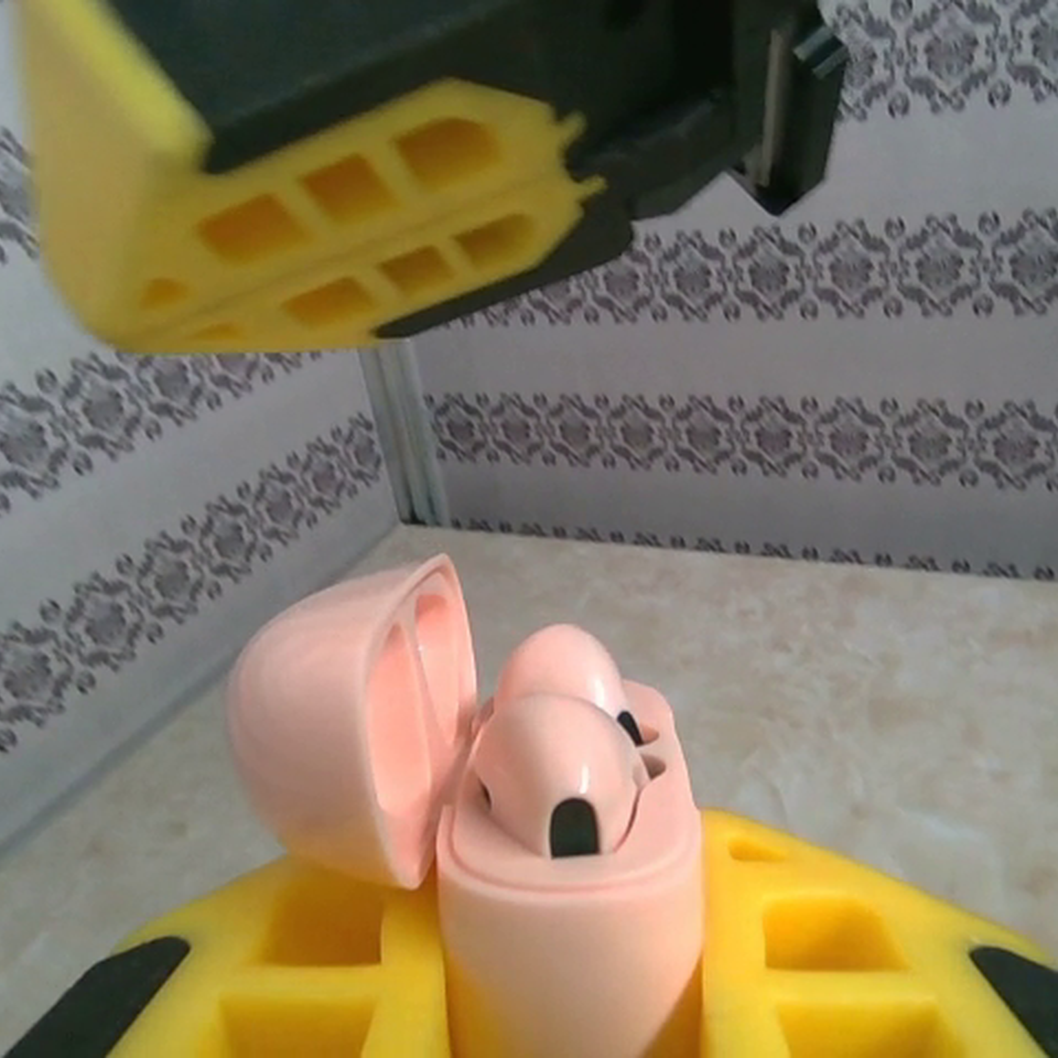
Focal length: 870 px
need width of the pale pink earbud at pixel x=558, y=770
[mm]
Around 13 millimeters across.
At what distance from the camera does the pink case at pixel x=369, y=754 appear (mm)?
About 61 millimeters from the camera.
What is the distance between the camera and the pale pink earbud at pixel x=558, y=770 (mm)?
It's about 63 millimeters away.
